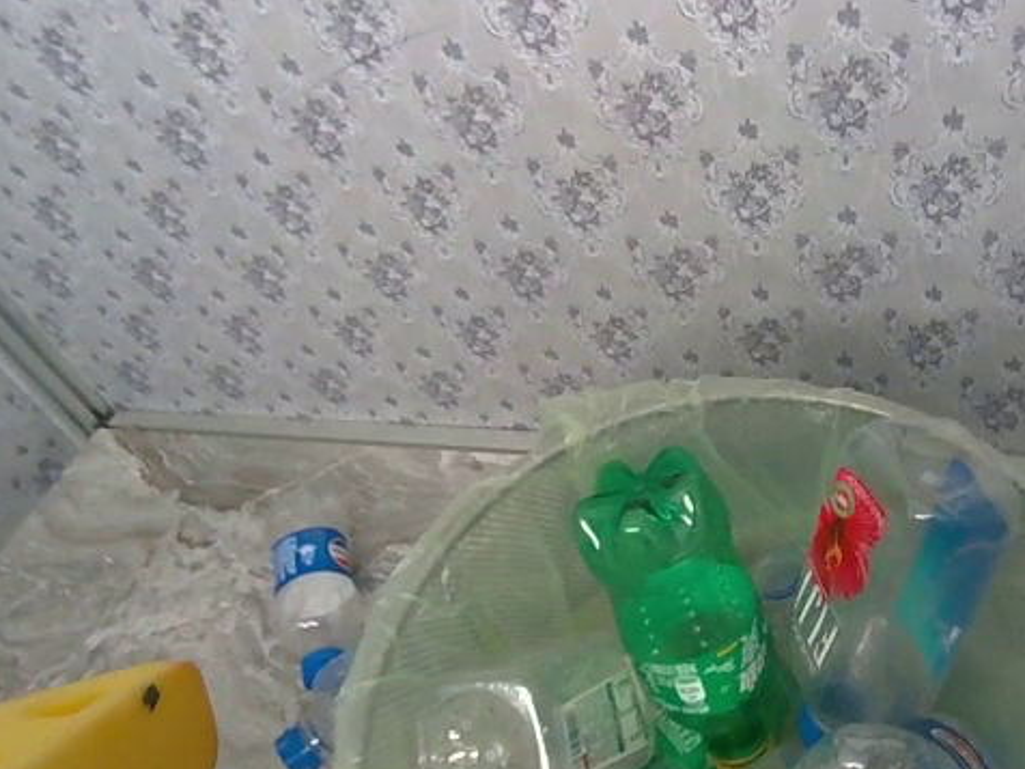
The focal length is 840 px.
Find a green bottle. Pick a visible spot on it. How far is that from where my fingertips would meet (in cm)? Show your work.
Where the fingertips would meet: at (626, 696), depth ≈ 9.3 cm
Green bottle: at (653, 537), depth ≈ 32.0 cm
Ahead = object depth - fingertip depth = 32.0 - 9.3 = 22.7 cm
Right of the fingertips ≈ 1.3 cm
Down from the fingertips ≈ 2.5 cm
Total distance = sqrt(ahead^2 + right^2 + down^2) = sqrt(22.7^2 + 1.3^2 + 2.5^2) = 22.9 cm
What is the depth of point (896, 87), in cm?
46.9
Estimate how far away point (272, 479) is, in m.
0.762
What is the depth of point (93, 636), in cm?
67.5
